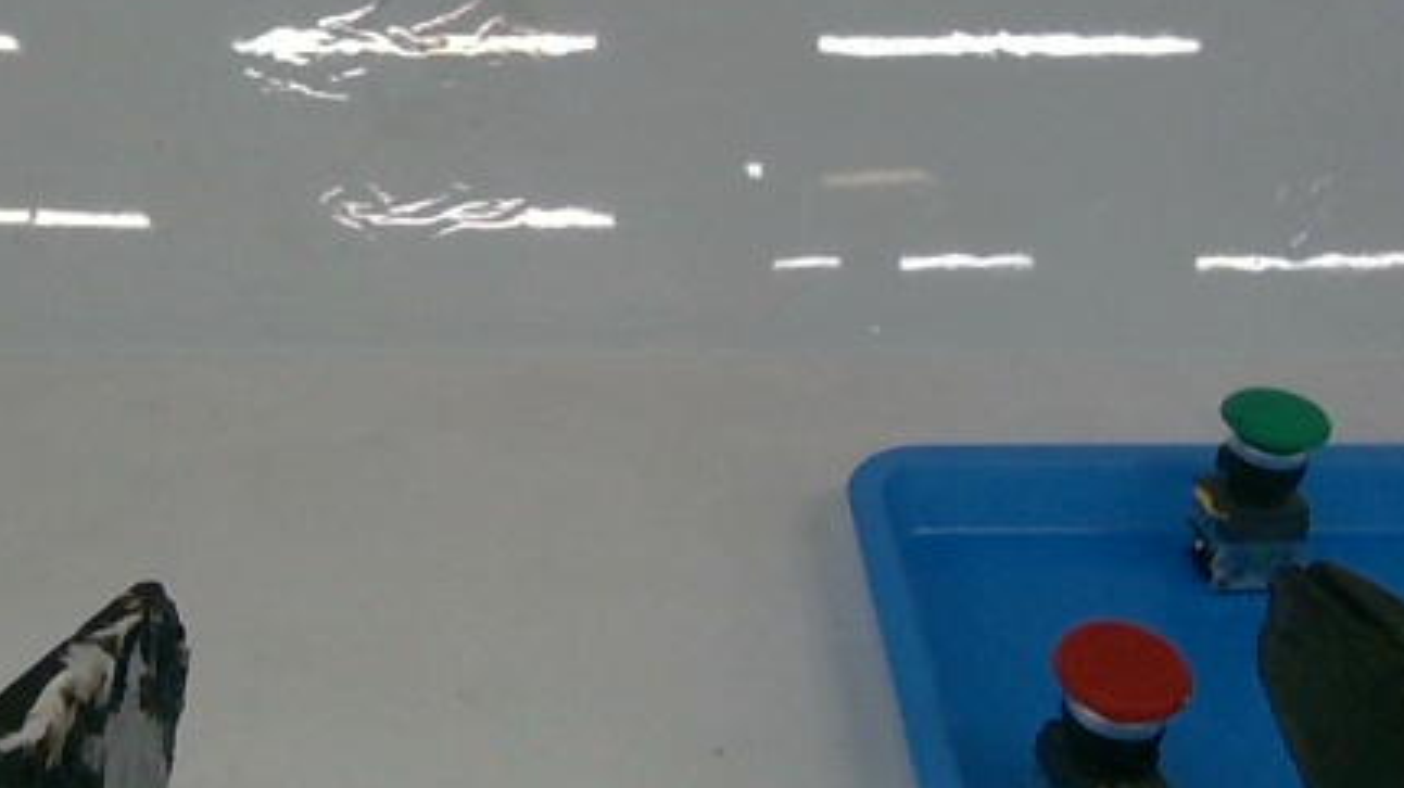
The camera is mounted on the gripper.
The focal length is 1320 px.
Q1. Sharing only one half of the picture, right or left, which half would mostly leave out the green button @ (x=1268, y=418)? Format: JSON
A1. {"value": "left"}

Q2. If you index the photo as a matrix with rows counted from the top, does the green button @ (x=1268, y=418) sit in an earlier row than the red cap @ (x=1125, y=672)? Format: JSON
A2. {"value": "yes"}

